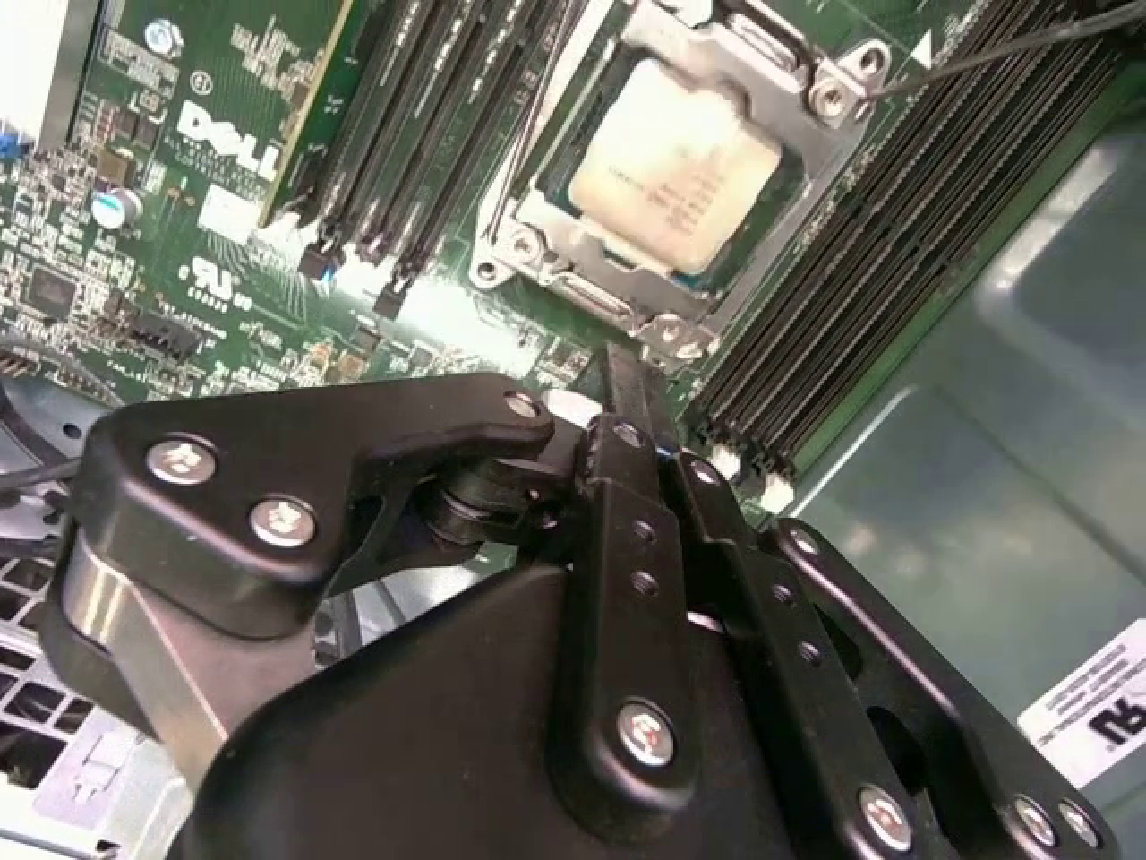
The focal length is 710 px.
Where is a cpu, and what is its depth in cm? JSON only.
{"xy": [675, 163], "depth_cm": 17.8}
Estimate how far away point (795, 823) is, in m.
0.07
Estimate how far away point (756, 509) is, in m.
0.24
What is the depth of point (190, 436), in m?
0.07
